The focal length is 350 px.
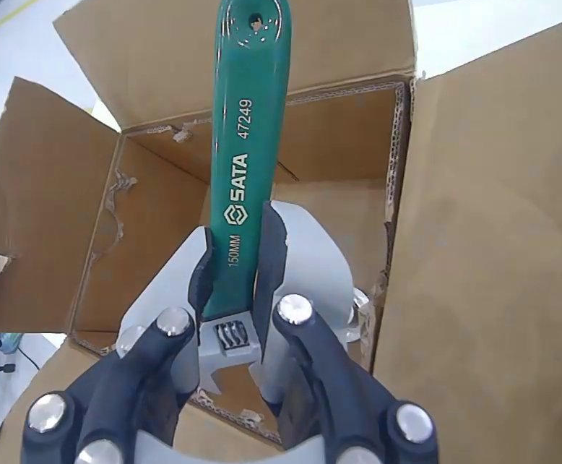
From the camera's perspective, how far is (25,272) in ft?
0.939

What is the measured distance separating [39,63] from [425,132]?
3.330 m

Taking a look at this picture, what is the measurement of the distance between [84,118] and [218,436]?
0.313 meters

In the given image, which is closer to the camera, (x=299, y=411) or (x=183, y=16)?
(x=299, y=411)

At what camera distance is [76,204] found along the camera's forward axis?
326 mm

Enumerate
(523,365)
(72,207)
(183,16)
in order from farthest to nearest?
(72,207)
(183,16)
(523,365)

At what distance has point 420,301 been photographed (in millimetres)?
164

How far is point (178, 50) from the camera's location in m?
0.259

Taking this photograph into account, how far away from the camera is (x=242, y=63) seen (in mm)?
105

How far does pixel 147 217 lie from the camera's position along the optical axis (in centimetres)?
40.4

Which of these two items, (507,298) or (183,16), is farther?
(183,16)

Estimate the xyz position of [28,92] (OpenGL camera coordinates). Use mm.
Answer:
(-224, 124, -278)

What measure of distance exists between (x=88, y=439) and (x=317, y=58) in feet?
0.731

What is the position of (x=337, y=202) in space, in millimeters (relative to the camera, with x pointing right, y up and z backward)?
(58, 31, -387)

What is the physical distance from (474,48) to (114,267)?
44.7 centimetres

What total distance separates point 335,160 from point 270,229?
226 mm

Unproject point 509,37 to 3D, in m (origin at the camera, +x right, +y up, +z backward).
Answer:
(0.225, 0.190, -0.352)

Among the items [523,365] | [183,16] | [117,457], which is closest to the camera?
[117,457]

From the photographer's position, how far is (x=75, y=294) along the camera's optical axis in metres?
0.331

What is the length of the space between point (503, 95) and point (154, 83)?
25.9 cm

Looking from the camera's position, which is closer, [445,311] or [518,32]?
[445,311]

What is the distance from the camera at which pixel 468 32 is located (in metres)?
0.373

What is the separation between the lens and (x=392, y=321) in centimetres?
16.9
